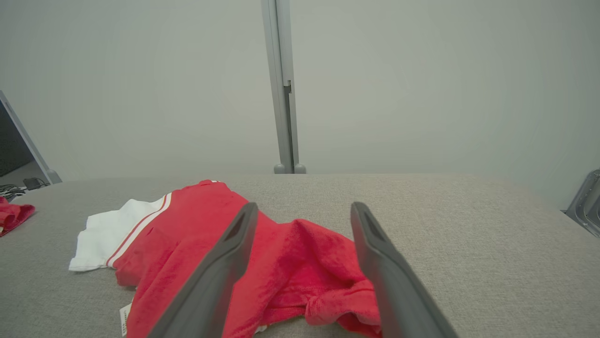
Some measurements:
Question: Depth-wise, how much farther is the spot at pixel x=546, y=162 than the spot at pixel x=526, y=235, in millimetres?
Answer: 399 mm.

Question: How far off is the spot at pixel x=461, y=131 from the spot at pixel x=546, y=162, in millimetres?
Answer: 302 mm.

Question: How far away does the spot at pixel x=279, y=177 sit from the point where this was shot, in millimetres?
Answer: 458 mm.

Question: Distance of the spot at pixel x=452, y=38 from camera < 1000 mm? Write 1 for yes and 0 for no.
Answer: 1

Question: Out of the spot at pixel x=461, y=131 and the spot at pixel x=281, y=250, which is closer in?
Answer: The spot at pixel x=281, y=250.

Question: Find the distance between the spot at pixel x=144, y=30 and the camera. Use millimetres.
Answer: 632 mm.

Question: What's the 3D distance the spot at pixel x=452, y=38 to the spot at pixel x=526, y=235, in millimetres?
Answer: 523 mm.

